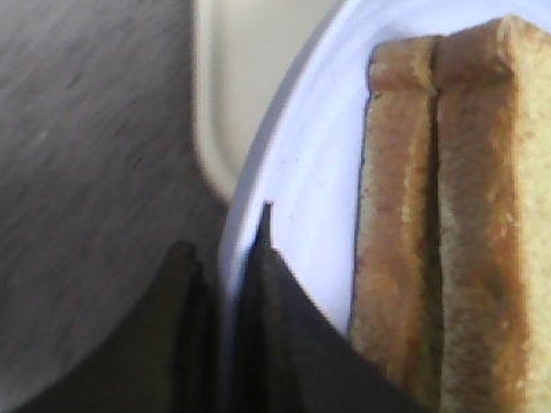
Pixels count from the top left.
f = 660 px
distance from camera to the point at <23, 315> (inches): 8.3
the point at <542, 19> camera range (inches): 8.3
the point at <528, 397> z-depth (inches): 5.6
deeper object, the point at <485, 357> vs the point at <86, 61>: point at <86, 61>
the point at <31, 257> camera distance (inches): 8.5
